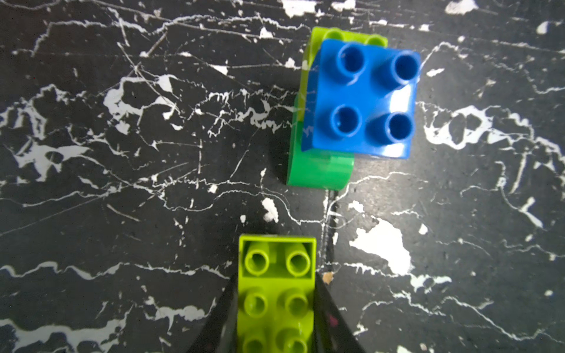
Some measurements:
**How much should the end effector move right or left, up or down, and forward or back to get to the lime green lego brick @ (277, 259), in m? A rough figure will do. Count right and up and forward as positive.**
+0.00, +0.02, +0.00

